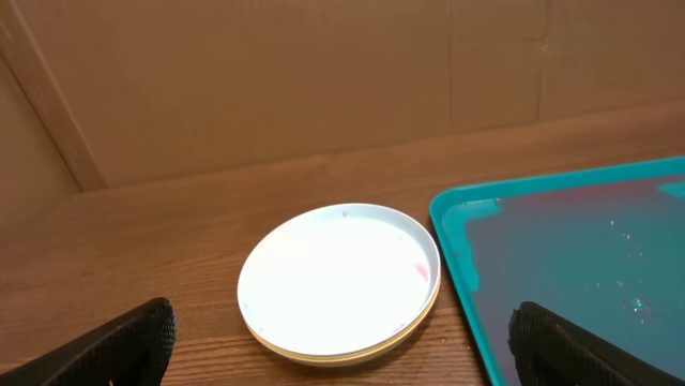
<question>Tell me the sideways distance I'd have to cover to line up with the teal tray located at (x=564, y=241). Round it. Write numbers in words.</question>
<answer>twenty-one centimetres to the right</answer>
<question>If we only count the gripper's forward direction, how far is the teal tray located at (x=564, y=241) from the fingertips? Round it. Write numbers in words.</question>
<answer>twenty-one centimetres</answer>
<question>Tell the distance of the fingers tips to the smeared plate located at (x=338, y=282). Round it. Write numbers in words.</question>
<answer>twenty-four centimetres</answer>
